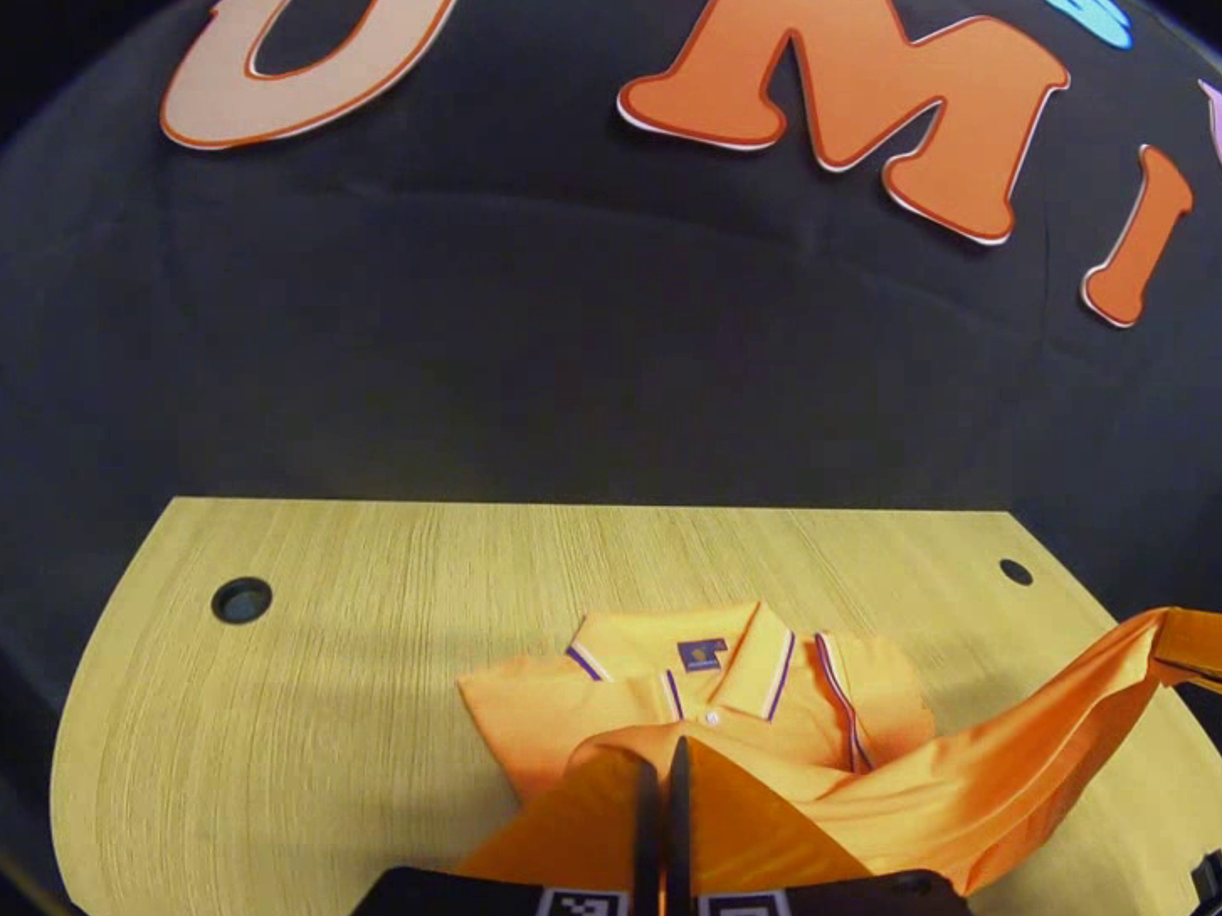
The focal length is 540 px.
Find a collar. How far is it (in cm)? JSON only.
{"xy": [621, 647], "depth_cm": 39.3}
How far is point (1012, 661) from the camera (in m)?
0.461
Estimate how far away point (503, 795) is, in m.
0.279
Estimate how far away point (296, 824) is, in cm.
21.8
